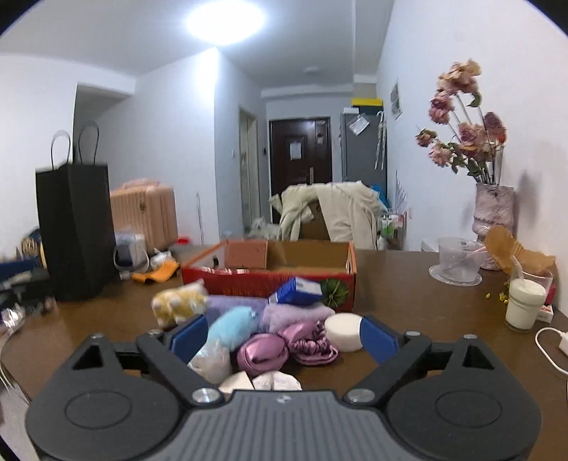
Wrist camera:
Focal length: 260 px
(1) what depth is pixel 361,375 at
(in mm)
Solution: 290
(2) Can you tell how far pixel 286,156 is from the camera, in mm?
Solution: 4734
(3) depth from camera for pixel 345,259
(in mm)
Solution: 642
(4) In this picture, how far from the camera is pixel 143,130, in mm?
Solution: 2876
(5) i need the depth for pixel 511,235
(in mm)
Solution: 474
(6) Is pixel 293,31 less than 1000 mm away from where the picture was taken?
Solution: No.
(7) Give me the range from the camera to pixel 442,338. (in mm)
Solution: 340
